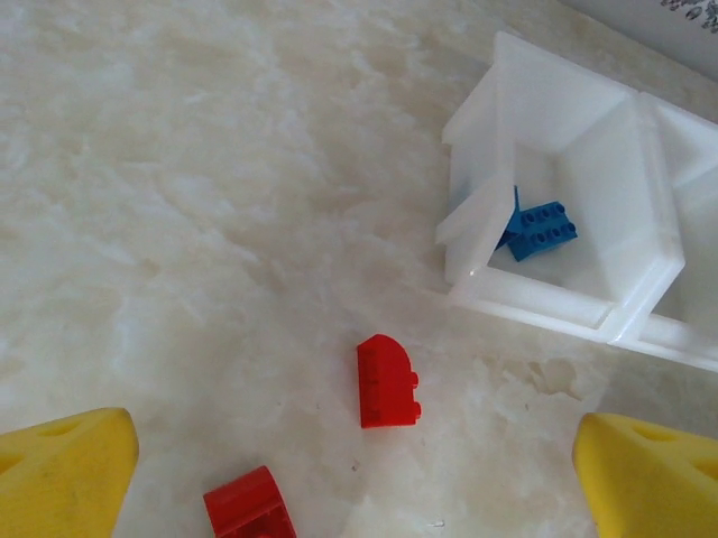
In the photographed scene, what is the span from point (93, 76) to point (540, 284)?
1.006 feet

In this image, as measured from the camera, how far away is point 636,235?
278 millimetres

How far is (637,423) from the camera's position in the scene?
0.278ft

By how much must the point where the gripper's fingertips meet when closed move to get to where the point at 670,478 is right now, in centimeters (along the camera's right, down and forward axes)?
(4.9, -0.2, -2.6)

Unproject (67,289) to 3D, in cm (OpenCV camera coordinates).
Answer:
(-14.7, 0.9, 22.6)

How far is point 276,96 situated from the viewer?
314 mm

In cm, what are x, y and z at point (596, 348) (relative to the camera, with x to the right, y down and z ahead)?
(18.1, 5.6, 32.3)

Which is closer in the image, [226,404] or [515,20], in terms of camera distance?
[226,404]

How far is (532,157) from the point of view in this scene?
14.58 inches

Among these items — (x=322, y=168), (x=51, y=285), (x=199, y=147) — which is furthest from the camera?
(x=322, y=168)

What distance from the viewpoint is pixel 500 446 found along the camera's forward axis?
0.889 feet

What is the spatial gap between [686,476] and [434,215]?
265mm

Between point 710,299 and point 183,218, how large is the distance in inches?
15.41

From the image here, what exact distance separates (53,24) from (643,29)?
591mm

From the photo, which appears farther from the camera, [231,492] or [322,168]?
[322,168]

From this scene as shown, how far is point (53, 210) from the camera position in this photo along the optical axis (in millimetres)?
238

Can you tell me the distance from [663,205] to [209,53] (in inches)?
12.67

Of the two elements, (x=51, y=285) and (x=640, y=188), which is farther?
(x=640, y=188)

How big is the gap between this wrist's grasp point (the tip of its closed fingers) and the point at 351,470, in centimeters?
16.2

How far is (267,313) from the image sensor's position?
0.838 feet

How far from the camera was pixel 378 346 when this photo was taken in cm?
23.7

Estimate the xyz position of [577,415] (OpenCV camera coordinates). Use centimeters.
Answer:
(15.3, 9.7, 29.7)

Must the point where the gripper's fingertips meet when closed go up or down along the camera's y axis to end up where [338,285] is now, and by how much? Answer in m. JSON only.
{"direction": "up", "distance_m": 0.026}

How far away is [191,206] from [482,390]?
0.21 metres

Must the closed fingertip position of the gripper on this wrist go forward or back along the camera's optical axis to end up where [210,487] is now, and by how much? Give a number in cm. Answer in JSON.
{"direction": "forward", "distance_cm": 12.1}

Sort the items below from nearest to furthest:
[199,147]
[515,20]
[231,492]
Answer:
1. [231,492]
2. [199,147]
3. [515,20]

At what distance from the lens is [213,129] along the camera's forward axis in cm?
28.8
